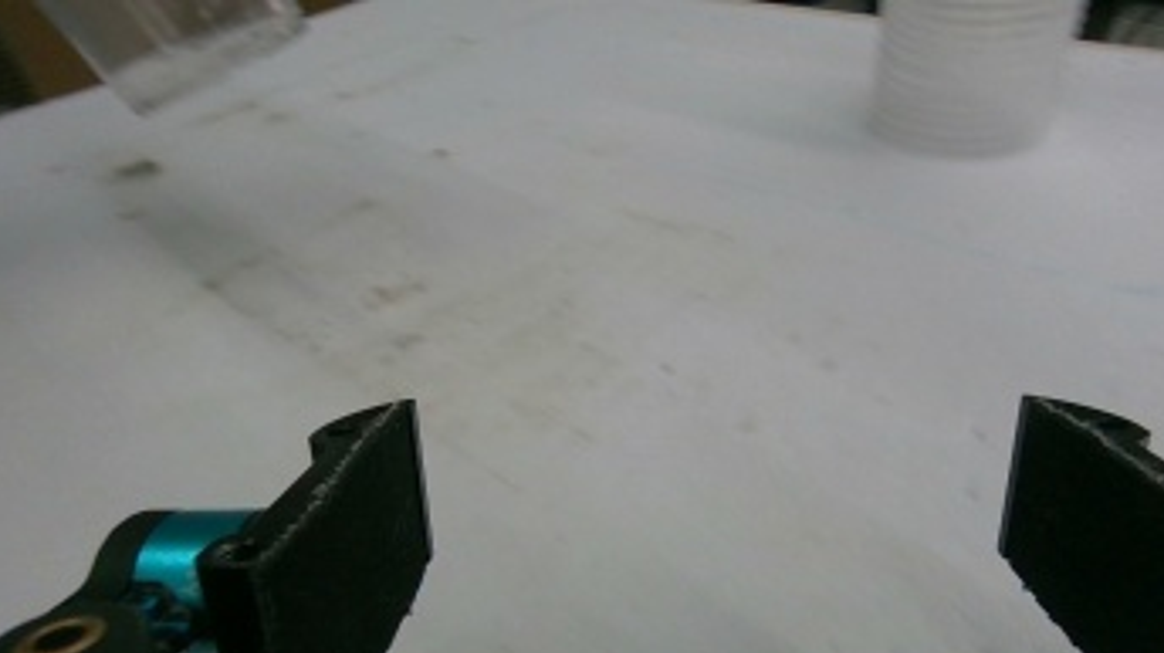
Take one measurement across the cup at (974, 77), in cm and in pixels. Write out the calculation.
Actual span ≈ 6.5 cm
Endpoints: (878, 77), (1060, 77)
Apparent span = 1060 - 878 = 182 px
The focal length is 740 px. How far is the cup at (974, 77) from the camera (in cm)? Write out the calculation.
Distance from the camera = focal length · actual span / apparent span = 740 · 6.5 / 182 = 26.4 cm
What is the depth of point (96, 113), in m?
0.44
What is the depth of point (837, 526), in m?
0.16
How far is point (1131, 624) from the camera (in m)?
0.08
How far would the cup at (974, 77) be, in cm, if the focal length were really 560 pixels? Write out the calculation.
Distance from the camera = focal length · actual span / apparent span = 560 · 6.5 / 182 = 20.0 cm
